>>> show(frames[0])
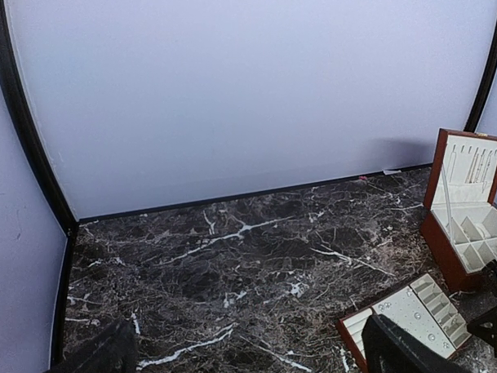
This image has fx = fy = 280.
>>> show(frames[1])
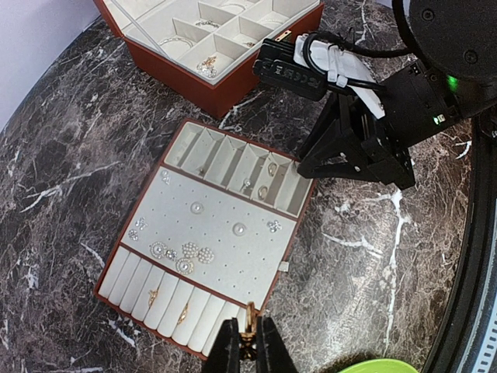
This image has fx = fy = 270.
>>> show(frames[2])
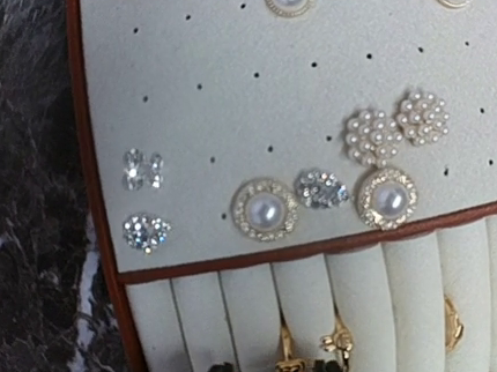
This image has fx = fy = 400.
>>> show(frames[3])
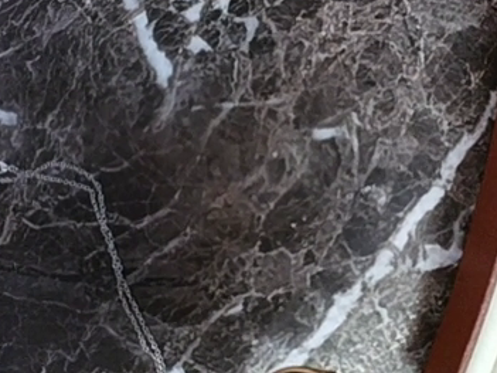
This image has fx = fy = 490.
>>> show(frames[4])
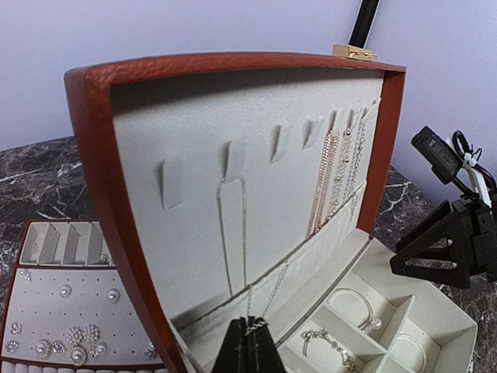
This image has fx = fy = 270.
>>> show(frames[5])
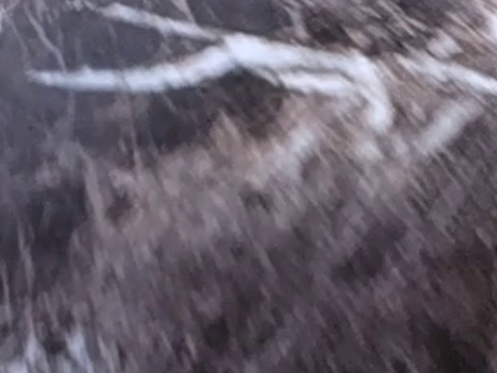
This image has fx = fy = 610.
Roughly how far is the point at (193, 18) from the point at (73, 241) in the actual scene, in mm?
57 millimeters
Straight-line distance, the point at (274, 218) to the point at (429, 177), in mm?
37 millimeters
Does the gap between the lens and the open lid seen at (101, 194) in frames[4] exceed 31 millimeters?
yes
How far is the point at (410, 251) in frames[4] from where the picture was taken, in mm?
200 millimeters
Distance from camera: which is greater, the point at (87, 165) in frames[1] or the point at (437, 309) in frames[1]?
the point at (87, 165) in frames[1]
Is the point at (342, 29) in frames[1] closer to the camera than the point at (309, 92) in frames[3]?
no
